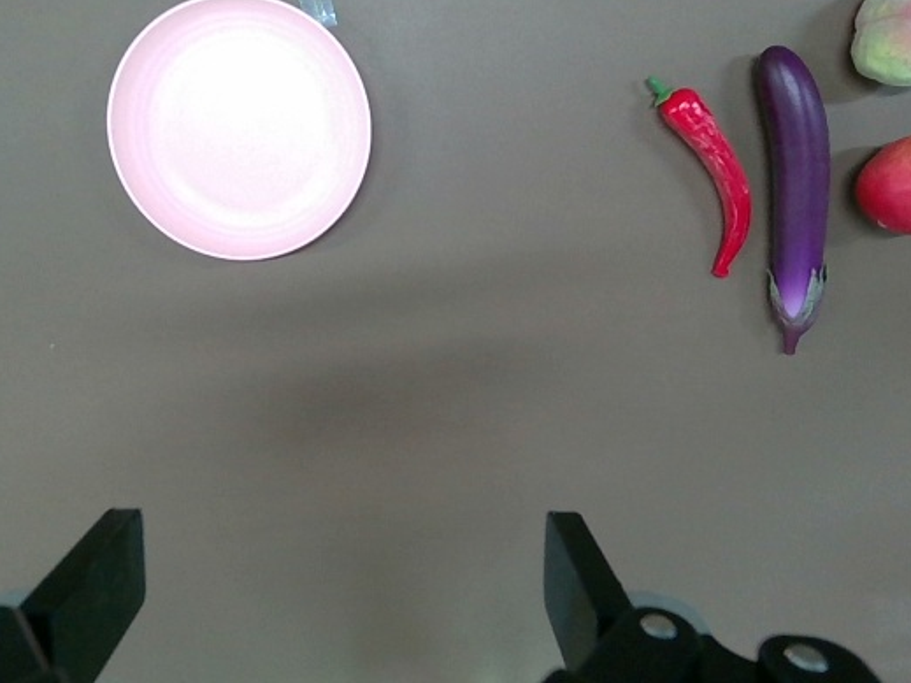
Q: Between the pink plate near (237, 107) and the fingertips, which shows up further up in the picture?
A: the pink plate near (237, 107)
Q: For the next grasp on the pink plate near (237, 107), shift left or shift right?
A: left
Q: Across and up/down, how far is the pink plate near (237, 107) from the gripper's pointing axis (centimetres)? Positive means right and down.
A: [-10.7, -15.4]
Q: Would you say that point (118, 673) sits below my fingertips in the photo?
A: yes
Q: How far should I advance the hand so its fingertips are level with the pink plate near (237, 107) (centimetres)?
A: 37.1
